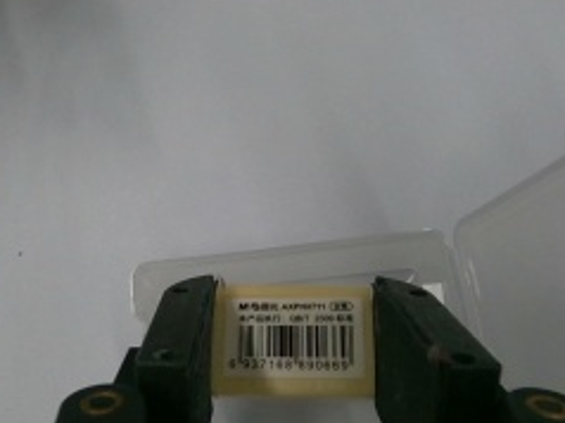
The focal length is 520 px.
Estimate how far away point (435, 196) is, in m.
0.141
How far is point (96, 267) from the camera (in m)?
0.141
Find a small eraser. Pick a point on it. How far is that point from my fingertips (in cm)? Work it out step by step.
Where the fingertips would meet: pixel (282, 310), depth ≈ 11.2 cm
Small eraser: pixel (293, 345), depth ≈ 8.5 cm
Forward = object depth - fingertip depth = 8.5 - 11.2 = -2.7 cm
Right of the fingertips ≈ 0.0 cm
Down from the fingertips ≈ 0.4 cm
Total distance = sqrt(forward^2 + right^2 + down^2) = sqrt((-2.7)^2 + 0.0^2 + 0.4^2) = 2.7 cm
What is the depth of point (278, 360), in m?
0.085
